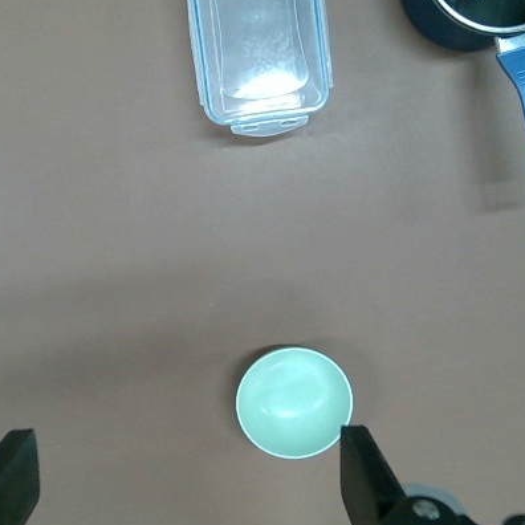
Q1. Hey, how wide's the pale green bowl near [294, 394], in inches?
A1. My estimate is 5.4 in.

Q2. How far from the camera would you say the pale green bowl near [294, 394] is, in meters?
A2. 0.639 m or so.

